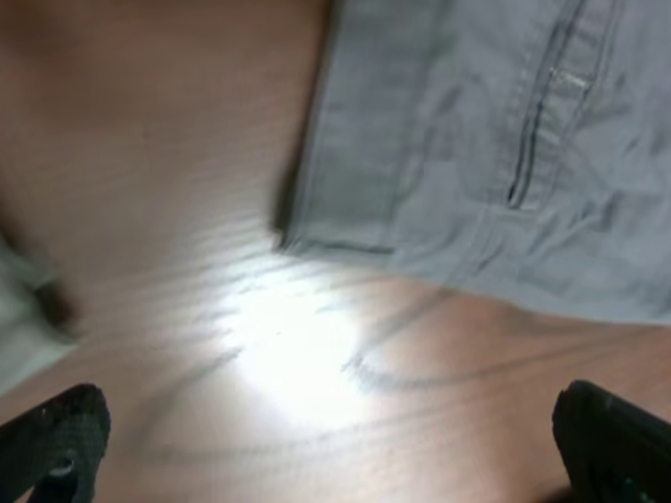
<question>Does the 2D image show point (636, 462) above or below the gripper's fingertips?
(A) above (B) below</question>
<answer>B</answer>
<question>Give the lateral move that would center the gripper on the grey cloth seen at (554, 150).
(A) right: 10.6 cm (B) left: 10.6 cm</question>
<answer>A</answer>
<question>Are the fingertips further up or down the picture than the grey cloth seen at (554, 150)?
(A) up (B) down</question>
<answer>B</answer>
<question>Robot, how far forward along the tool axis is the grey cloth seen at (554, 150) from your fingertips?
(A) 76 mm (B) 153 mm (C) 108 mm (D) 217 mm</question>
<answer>B</answer>
